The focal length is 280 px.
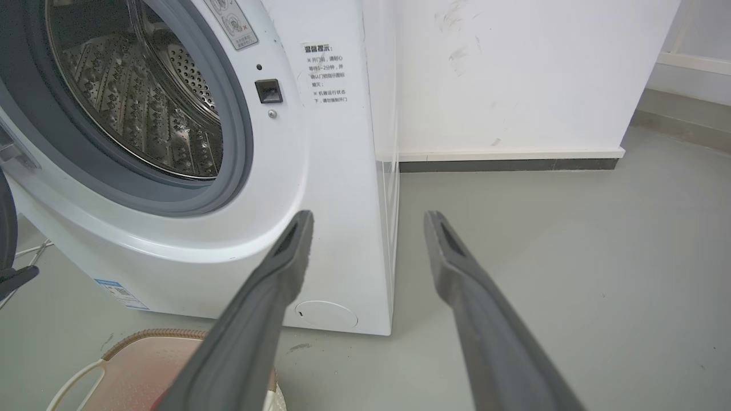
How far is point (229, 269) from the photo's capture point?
445 mm

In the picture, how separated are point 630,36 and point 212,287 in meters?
1.078

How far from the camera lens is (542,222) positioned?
2.422 ft

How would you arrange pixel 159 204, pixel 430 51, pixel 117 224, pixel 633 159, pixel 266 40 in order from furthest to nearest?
pixel 633 159, pixel 430 51, pixel 117 224, pixel 159 204, pixel 266 40

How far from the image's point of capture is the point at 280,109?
282 mm

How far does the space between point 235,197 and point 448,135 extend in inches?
27.62

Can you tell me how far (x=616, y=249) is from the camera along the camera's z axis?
25.35 inches

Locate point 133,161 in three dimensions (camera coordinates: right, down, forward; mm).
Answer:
(-380, -66, 461)

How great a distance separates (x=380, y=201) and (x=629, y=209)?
80.3 centimetres

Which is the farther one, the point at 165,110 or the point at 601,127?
the point at 601,127

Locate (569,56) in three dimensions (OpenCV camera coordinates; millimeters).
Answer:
(523, -369, 696)

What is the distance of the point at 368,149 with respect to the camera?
0.276 m

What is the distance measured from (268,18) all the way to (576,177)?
973 millimetres

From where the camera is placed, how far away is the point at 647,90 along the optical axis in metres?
1.103

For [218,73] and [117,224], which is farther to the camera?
[117,224]

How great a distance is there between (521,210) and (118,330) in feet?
3.444

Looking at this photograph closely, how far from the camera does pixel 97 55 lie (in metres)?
0.491

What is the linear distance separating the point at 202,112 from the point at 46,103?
1.260ft

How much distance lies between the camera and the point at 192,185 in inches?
18.00

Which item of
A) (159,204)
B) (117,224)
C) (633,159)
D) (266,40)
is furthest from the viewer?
(633,159)

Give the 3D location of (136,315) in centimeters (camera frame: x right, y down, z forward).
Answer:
(-53.3, 27.0, 64.9)

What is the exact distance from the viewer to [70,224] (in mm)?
439

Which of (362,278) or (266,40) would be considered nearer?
(266,40)
